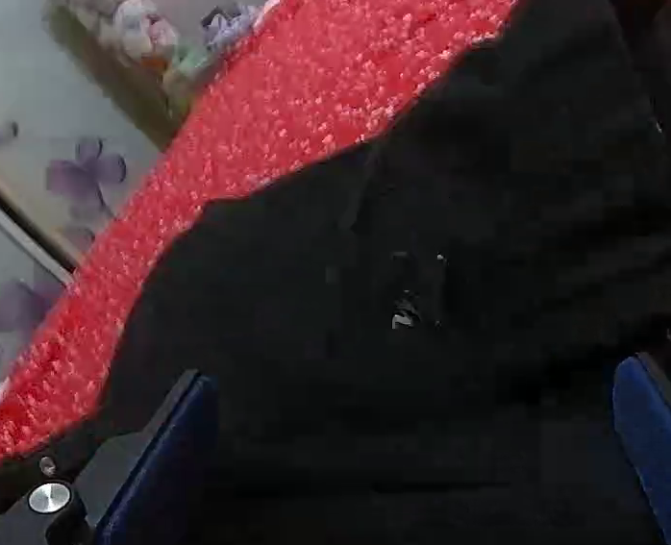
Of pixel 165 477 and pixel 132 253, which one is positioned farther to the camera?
pixel 132 253

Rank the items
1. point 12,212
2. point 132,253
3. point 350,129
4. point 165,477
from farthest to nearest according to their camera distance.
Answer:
point 12,212
point 132,253
point 350,129
point 165,477

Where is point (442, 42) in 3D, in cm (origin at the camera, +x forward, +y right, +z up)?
(44.7, 8.4, 18.5)

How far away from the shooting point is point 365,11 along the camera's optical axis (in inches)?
29.87

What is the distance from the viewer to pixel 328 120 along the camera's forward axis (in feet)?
1.68

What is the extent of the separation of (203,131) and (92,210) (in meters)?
1.23

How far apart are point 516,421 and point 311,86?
582 millimetres

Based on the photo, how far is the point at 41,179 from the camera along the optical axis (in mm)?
1842

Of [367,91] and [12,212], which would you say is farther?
[12,212]

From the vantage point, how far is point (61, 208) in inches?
73.86

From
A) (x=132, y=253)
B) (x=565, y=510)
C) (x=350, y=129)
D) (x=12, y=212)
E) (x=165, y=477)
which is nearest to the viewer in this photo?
(x=165, y=477)

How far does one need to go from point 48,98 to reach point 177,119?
52.9cm

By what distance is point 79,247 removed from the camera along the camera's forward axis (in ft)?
6.24

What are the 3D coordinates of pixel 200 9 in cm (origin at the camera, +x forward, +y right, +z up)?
(202.5, -53.2, 96.7)

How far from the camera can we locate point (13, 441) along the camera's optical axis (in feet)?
1.75

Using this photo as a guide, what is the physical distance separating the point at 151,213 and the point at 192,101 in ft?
4.58

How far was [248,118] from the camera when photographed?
0.77 metres

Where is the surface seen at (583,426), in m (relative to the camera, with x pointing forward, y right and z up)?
(0.133, 0.059, -0.039)

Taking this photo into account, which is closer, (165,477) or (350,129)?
(165,477)

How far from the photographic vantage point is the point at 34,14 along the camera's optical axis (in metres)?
1.95

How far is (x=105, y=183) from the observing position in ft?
6.74

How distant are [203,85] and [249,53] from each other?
2.597 ft

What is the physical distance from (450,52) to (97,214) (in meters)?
1.83
